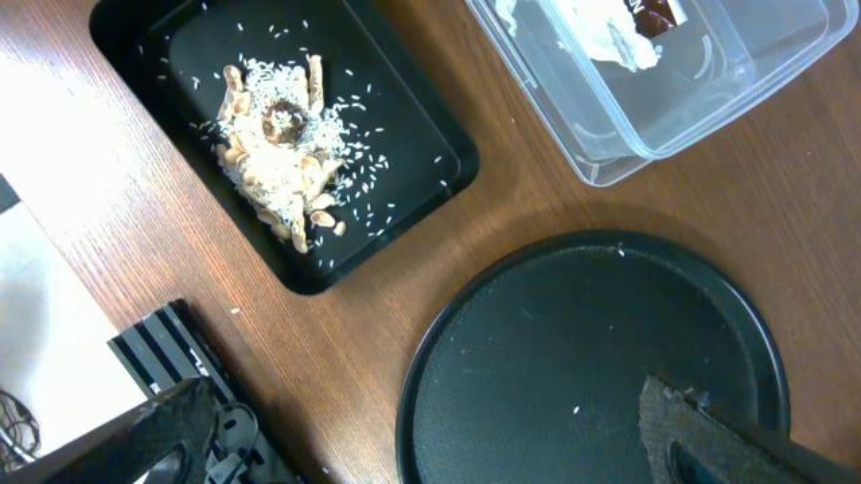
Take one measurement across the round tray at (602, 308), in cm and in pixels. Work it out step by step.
Real size ≈ 33.7 cm
Edges: (414, 358), (777, 355)
Apparent size = sqrt((777 - 414)^2 + (358 - 355)^2) = 363 px
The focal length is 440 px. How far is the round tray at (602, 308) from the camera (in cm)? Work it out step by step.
Depth = focal length * real size / apparent size = 440 * 33.7 / 363 = 40.8 cm
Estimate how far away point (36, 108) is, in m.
0.36
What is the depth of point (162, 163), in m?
0.37
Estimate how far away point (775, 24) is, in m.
0.34
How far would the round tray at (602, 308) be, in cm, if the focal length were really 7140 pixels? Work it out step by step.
Depth = focal length * real size / apparent size = 7140 * 33.7 / 363 = 662.9 cm
